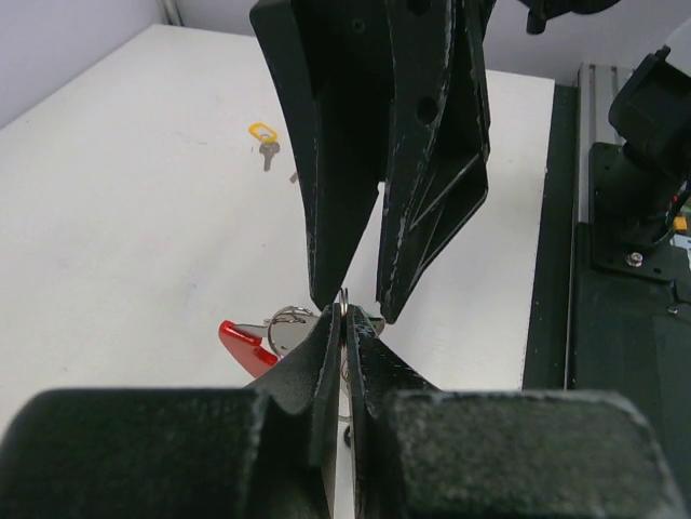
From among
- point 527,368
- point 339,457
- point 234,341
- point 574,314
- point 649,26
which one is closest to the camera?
point 234,341

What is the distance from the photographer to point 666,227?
16.22 inches

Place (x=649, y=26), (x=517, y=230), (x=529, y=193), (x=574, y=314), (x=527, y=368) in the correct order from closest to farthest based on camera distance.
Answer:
1. (x=527, y=368)
2. (x=574, y=314)
3. (x=517, y=230)
4. (x=529, y=193)
5. (x=649, y=26)

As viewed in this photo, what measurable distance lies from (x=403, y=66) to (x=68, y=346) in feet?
1.200

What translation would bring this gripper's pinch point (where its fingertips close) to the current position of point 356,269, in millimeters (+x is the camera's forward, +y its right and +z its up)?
(255, 10, 14)

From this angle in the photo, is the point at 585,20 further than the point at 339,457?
Yes

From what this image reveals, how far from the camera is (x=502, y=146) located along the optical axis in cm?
51.3

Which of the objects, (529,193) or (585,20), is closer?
(529,193)

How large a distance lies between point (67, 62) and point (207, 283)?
0.490 meters

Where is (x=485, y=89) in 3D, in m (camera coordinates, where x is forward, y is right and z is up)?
(0.161, 0.053, 0.068)

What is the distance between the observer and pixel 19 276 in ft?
1.339

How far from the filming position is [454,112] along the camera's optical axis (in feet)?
0.533

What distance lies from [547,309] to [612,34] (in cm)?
46.4

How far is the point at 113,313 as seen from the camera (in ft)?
1.245

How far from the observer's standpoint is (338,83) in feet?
0.559

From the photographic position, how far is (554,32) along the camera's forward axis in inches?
24.02

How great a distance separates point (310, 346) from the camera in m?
0.105

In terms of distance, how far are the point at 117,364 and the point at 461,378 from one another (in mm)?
282

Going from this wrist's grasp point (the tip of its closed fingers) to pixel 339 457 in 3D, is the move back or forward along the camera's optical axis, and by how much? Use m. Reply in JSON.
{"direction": "forward", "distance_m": 0.152}

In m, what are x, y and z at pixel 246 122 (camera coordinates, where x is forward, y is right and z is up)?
(0.556, -0.133, 0.189)

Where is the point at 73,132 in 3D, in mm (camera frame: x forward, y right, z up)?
(553, -362, 176)

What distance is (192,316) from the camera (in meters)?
0.376

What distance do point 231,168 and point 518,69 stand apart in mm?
478

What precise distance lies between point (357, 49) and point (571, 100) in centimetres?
53.7

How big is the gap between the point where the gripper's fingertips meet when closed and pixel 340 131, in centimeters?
7.8

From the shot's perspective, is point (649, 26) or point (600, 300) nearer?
point (600, 300)

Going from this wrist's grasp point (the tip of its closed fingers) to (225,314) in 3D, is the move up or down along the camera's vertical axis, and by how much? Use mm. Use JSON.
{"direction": "down", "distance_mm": 25}
